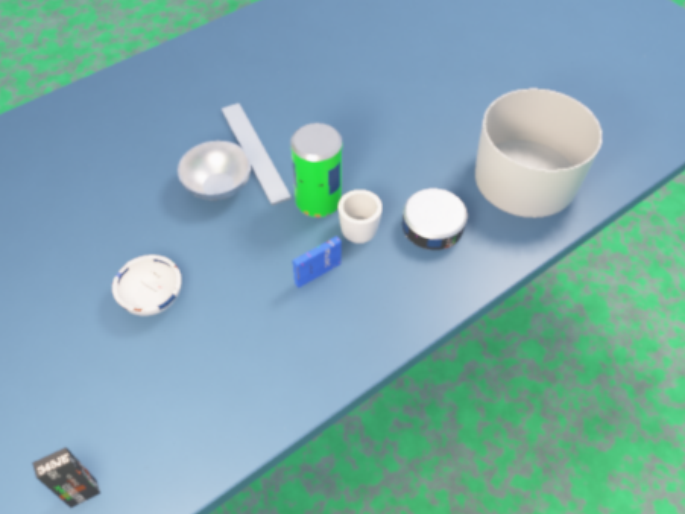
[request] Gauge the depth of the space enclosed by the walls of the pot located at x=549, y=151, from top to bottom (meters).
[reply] 0.093 meters.
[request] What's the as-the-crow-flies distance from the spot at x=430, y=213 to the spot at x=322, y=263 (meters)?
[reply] 0.162 meters.
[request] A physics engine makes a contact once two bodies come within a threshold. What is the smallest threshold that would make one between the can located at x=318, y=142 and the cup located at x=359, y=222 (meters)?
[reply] 0.015 meters.
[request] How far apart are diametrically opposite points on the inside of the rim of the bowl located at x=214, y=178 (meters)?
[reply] 0.096 meters.
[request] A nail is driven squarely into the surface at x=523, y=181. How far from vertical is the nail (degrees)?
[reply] 89°.
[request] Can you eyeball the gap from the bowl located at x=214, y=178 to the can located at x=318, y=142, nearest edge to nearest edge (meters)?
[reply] 0.065 meters.
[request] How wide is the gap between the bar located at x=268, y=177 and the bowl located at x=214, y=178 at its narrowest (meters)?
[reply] 0.019 meters.
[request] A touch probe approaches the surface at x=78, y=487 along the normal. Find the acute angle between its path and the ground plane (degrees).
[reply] 0°.
